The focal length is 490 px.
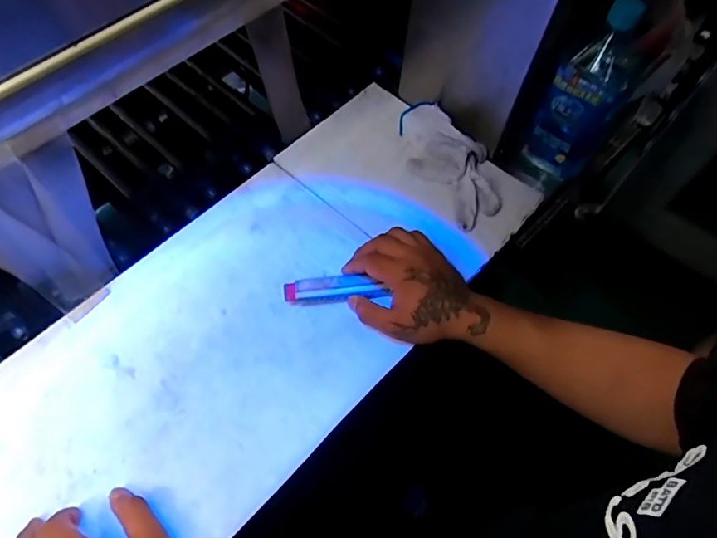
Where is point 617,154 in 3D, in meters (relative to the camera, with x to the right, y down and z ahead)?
(0.821, -0.365, 1.541)

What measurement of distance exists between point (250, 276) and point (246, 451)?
188 mm

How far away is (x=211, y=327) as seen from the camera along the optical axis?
1.728ft

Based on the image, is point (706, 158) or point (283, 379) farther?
point (706, 158)

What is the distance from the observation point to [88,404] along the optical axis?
18.94 inches

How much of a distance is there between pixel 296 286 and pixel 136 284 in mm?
181

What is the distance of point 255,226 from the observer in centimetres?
58.6

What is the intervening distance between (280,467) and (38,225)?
325 mm

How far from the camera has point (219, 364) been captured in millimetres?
507

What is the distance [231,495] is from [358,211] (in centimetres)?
34.3

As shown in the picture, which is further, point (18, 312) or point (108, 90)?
point (18, 312)

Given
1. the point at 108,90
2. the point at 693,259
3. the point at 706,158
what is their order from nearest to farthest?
the point at 108,90 → the point at 706,158 → the point at 693,259

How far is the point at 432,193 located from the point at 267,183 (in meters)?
0.21

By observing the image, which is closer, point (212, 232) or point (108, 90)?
point (108, 90)

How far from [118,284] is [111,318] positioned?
0.136ft

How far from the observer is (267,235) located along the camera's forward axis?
0.58 m

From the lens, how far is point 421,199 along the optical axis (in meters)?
0.62

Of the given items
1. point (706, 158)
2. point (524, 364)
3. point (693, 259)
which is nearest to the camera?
point (524, 364)

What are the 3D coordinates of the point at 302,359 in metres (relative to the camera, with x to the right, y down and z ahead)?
(-0.059, 0.096, 0.511)

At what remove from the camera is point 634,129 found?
1.49m

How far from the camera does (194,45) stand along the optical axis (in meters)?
0.45

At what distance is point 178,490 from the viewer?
0.45 m

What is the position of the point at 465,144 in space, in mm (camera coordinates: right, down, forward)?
(134, -156, 606)
